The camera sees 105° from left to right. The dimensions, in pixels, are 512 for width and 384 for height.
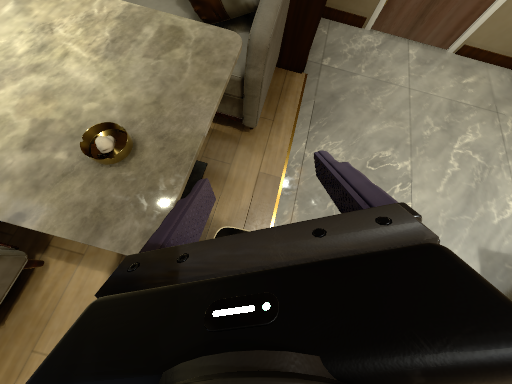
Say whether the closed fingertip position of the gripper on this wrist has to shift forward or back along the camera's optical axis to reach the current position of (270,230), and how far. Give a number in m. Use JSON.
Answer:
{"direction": "back", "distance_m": 0.110}

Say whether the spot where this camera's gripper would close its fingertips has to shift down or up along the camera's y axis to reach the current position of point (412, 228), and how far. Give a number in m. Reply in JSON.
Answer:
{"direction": "down", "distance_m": 0.025}

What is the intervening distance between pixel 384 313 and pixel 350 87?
2.026 metres

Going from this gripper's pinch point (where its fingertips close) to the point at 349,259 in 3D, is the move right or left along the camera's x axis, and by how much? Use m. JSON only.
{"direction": "right", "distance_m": 0.020}

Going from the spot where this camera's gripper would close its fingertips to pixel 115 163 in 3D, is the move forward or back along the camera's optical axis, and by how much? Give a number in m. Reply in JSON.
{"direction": "forward", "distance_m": 0.295}

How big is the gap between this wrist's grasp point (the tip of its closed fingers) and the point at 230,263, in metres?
0.127

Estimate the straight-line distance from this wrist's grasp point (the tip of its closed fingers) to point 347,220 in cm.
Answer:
12.2

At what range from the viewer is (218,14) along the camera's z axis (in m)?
1.022

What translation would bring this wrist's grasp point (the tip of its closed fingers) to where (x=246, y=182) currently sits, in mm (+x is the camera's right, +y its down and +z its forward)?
(-68, -49, 1117)

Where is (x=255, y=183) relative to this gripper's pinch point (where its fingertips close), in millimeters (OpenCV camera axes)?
(-9, -42, 1121)

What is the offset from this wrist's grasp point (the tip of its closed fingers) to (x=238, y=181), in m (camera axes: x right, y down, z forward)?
(-0.121, -0.055, 1.114)

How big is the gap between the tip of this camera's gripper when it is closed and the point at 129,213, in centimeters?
39.4

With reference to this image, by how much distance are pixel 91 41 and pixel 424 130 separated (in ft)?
6.915

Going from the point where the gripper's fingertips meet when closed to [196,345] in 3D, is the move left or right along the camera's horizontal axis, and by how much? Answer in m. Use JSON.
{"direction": "left", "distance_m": 0.019}

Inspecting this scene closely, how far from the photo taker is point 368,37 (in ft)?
6.297

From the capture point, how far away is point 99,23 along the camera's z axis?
2.064 ft

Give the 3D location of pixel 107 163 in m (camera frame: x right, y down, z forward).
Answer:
(-0.353, -0.068, 0.470)

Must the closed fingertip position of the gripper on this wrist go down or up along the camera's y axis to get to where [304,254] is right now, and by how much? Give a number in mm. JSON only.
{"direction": "down", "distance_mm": 33}

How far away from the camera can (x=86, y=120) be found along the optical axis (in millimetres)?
511

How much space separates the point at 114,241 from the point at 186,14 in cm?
128.4
